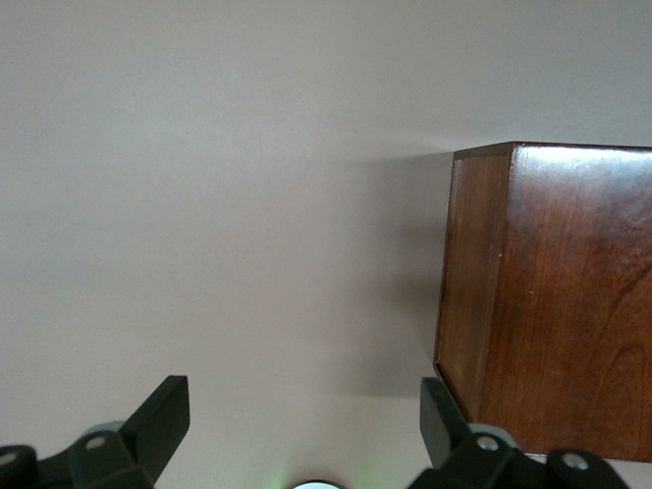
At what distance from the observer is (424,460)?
0.69 meters

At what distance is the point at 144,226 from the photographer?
625mm

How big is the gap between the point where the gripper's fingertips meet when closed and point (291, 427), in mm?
577

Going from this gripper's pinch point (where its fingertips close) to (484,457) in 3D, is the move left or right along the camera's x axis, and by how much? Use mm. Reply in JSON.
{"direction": "right", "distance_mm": 49}

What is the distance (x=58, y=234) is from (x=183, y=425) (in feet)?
2.04

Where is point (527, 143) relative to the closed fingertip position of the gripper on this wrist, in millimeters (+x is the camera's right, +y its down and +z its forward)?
(203, -165, 217)

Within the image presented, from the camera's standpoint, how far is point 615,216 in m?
0.39

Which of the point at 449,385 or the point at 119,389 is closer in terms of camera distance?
the point at 449,385

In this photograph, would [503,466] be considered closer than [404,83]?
Yes

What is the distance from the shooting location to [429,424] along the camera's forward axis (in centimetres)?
14.3

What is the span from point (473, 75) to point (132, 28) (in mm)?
500

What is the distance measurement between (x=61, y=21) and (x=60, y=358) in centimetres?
53.3

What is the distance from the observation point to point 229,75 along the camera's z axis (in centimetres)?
57.9

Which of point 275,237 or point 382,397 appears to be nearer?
point 275,237

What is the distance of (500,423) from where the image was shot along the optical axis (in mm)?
436

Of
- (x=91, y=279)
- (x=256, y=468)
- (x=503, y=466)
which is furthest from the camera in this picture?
(x=256, y=468)

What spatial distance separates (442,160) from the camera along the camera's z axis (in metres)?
0.59

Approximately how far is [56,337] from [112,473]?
0.72 meters

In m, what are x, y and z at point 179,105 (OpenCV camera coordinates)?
(-0.224, -0.215, 0.589)

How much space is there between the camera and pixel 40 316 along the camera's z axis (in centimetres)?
65.8

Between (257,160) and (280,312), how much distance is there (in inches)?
9.59

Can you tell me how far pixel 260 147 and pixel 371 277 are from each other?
0.868 ft

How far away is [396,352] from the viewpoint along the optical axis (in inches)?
25.60

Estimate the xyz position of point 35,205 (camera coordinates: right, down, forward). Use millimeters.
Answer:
(-468, -70, 623)

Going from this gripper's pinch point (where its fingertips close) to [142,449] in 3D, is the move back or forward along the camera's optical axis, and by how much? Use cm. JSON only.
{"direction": "back", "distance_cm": 4.9}

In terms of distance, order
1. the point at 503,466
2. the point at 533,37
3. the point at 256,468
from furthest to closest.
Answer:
the point at 256,468
the point at 533,37
the point at 503,466

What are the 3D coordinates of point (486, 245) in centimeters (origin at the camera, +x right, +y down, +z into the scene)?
(17.6, -0.4, 44.0)
